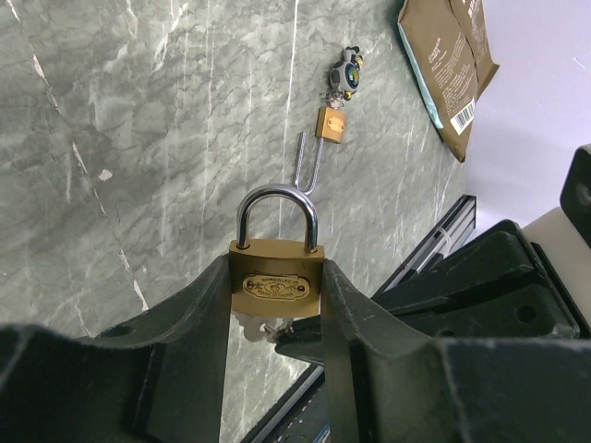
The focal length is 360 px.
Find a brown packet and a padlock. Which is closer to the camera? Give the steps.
Brown packet: pixel (441, 31), depth ≈ 40.7 cm
Padlock: pixel (275, 274), depth ≈ 14.0 cm
Depths: 14.0 < 40.7
Closer: padlock
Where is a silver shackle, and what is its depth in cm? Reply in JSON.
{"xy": [268, 191], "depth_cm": 13.2}
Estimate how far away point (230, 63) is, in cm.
24.1
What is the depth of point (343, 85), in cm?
30.6
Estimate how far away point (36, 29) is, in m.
0.161
